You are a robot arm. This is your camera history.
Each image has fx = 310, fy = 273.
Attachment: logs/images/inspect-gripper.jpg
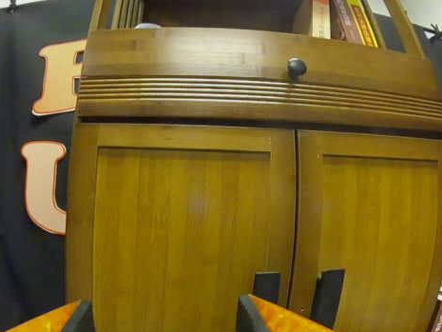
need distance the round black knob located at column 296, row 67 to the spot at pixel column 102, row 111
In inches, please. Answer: About 10.0 inches.
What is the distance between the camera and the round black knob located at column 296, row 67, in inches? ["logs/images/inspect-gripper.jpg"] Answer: About 14.6 inches.
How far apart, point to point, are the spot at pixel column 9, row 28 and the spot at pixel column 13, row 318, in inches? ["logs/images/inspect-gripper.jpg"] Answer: About 48.6 inches.
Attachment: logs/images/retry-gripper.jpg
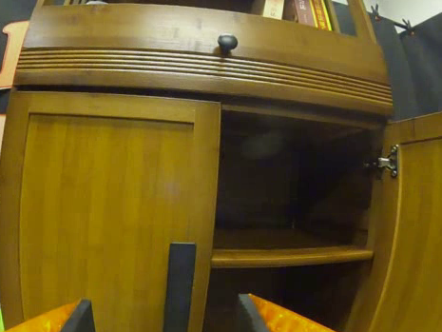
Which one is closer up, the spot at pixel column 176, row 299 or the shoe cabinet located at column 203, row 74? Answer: The spot at pixel column 176, row 299.
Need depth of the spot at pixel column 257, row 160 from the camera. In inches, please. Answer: About 28.7 inches.
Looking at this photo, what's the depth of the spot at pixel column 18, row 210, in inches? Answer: About 11.9 inches.
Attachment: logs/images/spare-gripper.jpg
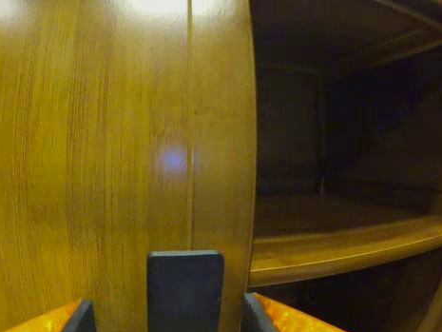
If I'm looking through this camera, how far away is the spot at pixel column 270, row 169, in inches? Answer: About 20.6 inches.
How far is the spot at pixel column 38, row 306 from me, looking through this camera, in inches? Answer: About 4.9 inches.
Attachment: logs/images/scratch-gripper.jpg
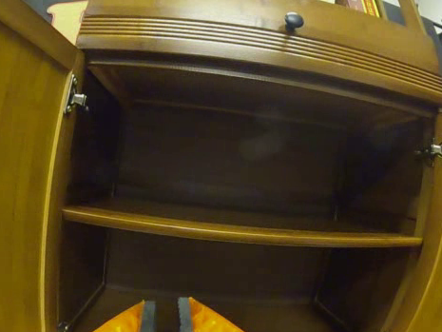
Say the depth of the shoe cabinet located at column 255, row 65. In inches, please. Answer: About 14.2 inches.
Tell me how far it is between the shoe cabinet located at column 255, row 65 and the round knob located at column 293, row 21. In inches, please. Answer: About 3.7 inches.
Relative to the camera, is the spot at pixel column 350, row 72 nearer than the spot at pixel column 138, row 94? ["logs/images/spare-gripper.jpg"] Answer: No.
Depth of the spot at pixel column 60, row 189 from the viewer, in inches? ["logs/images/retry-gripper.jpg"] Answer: About 12.6 inches.
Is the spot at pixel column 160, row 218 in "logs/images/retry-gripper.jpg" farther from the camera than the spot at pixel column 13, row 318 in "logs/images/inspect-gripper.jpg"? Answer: No.
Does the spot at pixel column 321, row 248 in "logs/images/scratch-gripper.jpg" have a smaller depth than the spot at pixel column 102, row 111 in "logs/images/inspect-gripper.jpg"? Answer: No.
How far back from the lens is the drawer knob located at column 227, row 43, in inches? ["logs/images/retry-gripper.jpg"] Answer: About 14.4 inches.
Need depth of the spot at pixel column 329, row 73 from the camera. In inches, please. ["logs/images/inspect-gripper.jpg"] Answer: About 15.4 inches.
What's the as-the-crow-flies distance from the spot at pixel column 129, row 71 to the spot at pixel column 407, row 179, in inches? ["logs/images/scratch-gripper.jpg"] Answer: About 19.4 inches.
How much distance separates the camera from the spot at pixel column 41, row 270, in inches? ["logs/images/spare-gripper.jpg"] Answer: About 4.9 inches.
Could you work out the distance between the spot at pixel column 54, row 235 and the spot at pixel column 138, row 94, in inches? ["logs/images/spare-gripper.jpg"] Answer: About 3.4 inches.
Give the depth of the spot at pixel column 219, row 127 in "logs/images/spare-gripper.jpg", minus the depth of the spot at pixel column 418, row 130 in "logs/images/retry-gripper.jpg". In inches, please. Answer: -8.3 inches.
